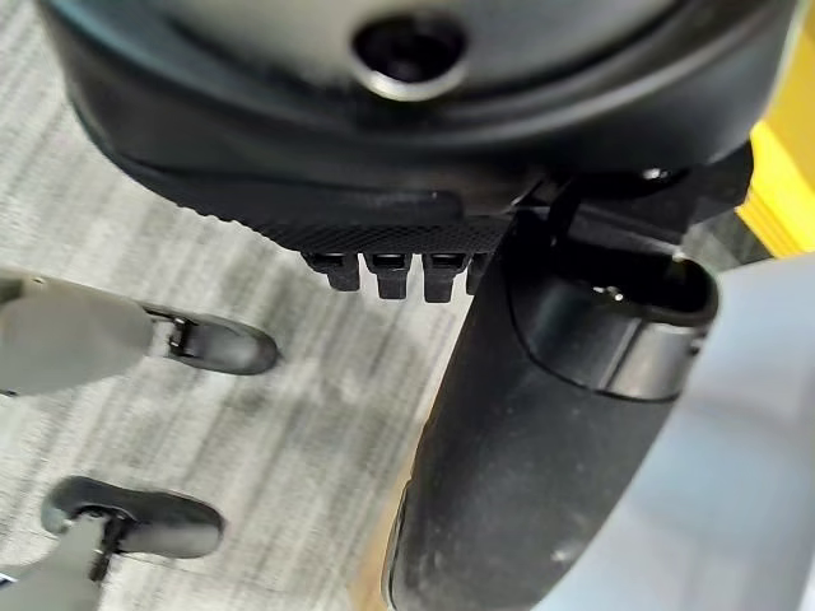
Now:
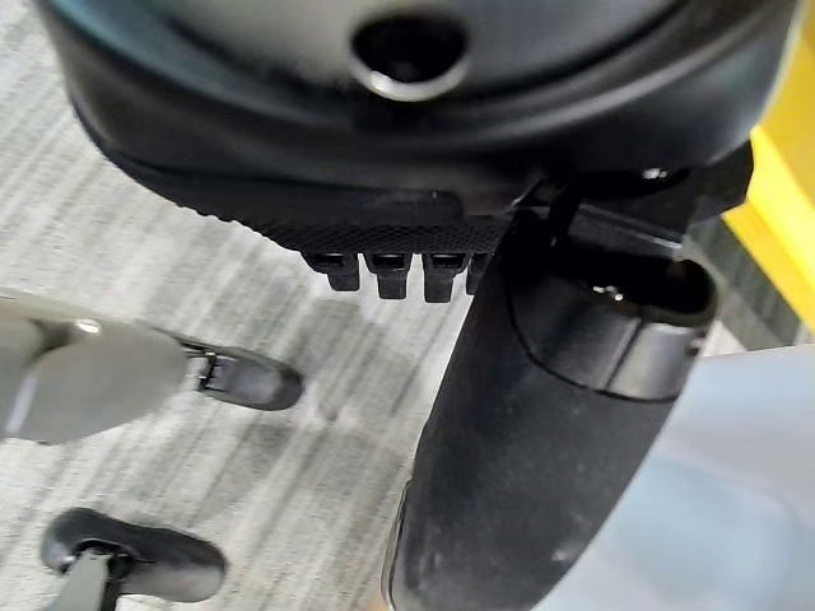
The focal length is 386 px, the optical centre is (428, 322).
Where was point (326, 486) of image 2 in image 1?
[313, 446]
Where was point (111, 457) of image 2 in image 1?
[99, 427]
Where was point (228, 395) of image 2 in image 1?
[203, 361]
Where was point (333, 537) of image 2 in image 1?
[324, 493]
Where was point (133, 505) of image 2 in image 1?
[125, 472]
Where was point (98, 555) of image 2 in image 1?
[94, 517]
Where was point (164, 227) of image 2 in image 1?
[119, 196]
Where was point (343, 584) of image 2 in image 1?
[338, 536]
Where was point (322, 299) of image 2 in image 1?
[288, 263]
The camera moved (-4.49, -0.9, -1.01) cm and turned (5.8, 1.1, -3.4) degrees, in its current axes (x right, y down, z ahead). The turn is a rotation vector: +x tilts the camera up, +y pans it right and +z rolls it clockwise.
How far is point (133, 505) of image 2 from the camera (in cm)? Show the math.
Match in image 1: (125, 472)
Lens distortion: small
With the camera's turn undone = (125, 472) rotated by (-5.8, -1.1, 3.4) degrees = (89, 502)
Parallax in x = 89 − 133 = -44 px
Pixels from centre = 89 − 428 = -339 px
Depth = (focal length × move right − pixels from centre × move ahead) ÷ parallax = (386 × (-4.49) − (-339) × (-1.01)) ÷ (-44) = (-1733.14 − 342.39) ÷ (-44) = -2075.53 ÷ (-44) = 47.2 cm
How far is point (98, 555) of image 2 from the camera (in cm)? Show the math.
Match in image 1: (94, 517)
Lens distortion: small
With the camera's turn undone = (94, 517) rotated by (-5.8, -1.1, 3.4) degrees = (48, 550)
Parallax in x = 48 − 98 = -50 px
Pixels from centre = 48 − 428 = -380 px
Depth = (focal length × move right − pixels from centre × move ahead) ÷ parallax = (386 × (-4.49) − (-380) × (-1.01)) ÷ (-50) = (-1733.14 − 383.8) ÷ (-50) = -2116.94 ÷ (-50) = 42.3 cm
